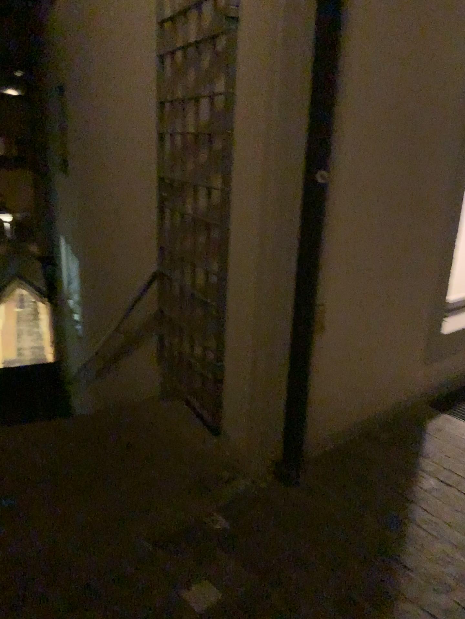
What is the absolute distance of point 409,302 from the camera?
8.13 feet

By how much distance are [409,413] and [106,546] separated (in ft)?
5.52

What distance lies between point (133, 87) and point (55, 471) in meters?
2.86

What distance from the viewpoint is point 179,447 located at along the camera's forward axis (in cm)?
238

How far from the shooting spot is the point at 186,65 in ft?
8.61

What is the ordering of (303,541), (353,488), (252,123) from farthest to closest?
(353,488)
(252,123)
(303,541)

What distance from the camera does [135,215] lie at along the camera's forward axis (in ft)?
13.1

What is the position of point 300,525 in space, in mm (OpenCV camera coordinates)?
(257, 829, 1921)

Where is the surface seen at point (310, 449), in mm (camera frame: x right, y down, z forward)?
(351, 659, 2303)

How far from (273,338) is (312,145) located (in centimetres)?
72

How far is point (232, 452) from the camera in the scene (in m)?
2.28

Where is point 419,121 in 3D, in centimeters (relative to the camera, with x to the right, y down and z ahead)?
(79, -76, 216)

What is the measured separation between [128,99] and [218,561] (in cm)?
333

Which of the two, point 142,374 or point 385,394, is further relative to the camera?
point 142,374

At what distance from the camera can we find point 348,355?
7.45 feet

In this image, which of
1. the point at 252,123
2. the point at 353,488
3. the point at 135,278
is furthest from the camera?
the point at 135,278

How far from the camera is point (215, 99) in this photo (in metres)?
2.29

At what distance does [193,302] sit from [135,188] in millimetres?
1547

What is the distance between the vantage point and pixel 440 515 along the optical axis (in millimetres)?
2010

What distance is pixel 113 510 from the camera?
195 cm

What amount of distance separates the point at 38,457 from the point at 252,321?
110cm

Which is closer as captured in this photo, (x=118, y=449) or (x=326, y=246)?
(x=326, y=246)

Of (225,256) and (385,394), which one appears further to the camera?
(385,394)
